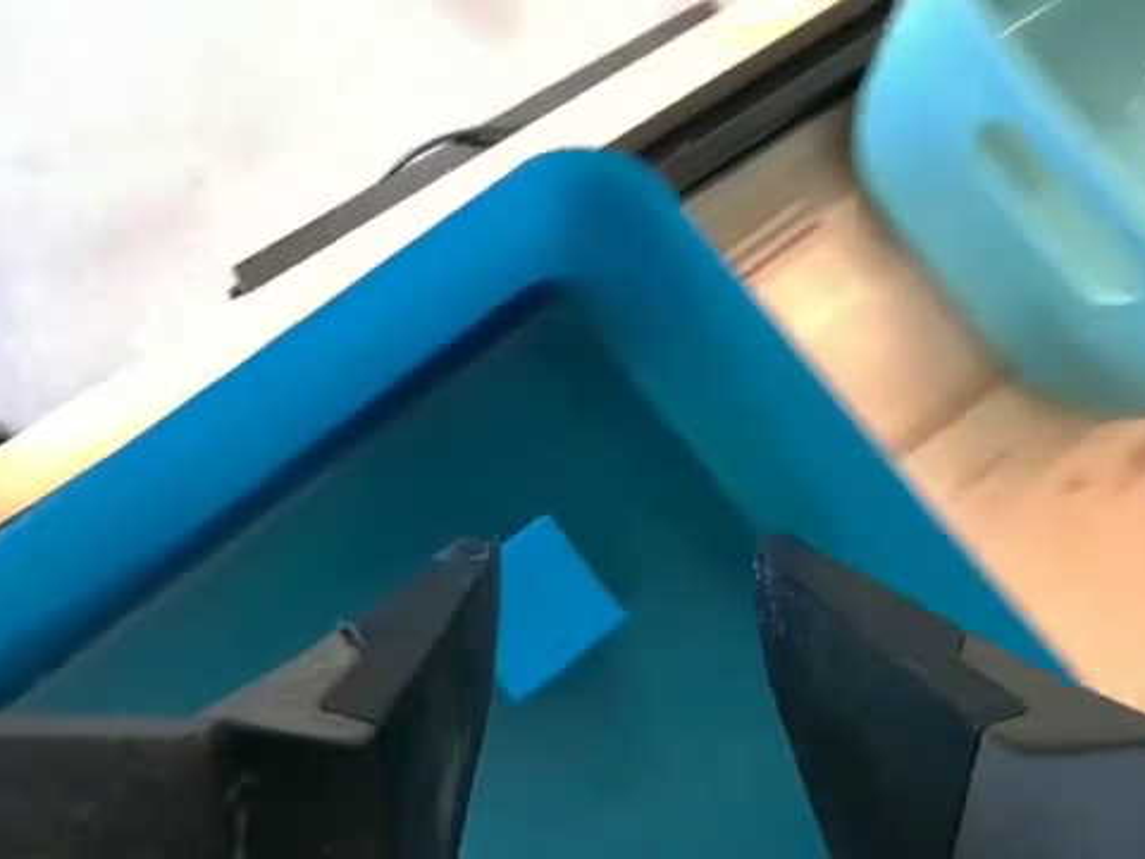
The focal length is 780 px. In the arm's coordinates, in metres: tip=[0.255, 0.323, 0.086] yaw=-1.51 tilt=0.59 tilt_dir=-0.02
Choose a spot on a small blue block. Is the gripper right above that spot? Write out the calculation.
Small blue block: at (554, 612)
Spot straight below the gripper: (603, 590)
Error right in the image ≈ -0.010 m
Error up in the image ≈ -0.004 m
Image right, in the arm's axes = (cos(yaw), sin(yaw)) = (cos(-1.51), sin(-1.51)) = (0.061, -0.998)
Image up, in the arm's axes = (-sin(yaw), cos(yaw)) = (0.998, 0.061)
Move = error right * image right + error up * image up = -0.010 * (0.061, -0.998) + (-0.004) * (0.998, 0.061) = (-0.005, 0.010) m
Goal = tip + move = (0.255, 0.323) + (-0.005, 0.010) = (0.250, 0.333) m
Distance to move = sqrt((-0.005)^2 + 0.010^2) = 0.011 m
Lined up (within 0.02 m)? 0.011 < 0.02, so yes
